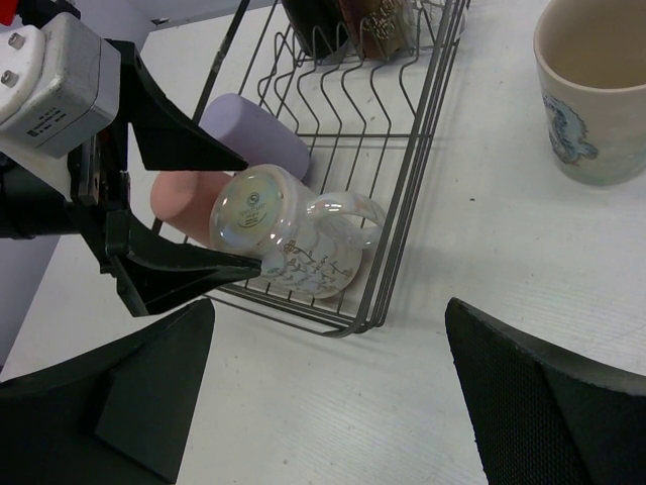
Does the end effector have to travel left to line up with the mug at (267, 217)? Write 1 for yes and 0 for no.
1

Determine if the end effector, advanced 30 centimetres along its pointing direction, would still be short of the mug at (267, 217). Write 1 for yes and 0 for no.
0

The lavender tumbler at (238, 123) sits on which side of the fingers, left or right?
left

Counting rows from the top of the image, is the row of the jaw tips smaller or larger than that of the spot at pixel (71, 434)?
smaller

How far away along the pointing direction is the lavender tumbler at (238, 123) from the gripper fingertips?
23.9 centimetres

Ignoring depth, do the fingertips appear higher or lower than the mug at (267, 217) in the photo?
lower

